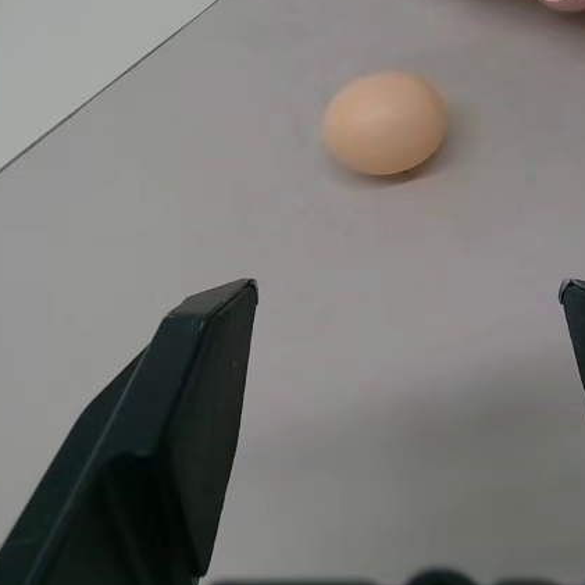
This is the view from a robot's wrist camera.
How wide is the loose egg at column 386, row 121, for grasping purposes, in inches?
1.9 in.
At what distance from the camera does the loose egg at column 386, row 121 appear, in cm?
19.4 cm.
